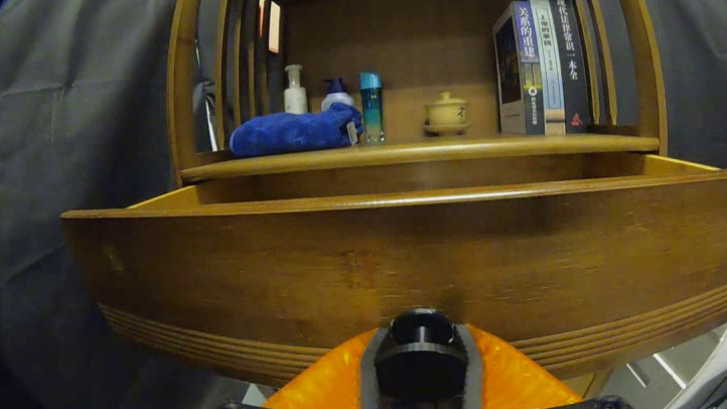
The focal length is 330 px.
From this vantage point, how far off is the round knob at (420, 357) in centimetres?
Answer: 10 centimetres.
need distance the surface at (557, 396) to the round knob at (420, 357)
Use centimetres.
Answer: 5 centimetres.
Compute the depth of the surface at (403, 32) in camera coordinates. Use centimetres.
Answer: 62 centimetres.
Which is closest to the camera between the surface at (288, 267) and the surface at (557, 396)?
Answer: The surface at (557, 396).
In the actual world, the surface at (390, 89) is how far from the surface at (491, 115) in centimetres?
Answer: 23 centimetres.
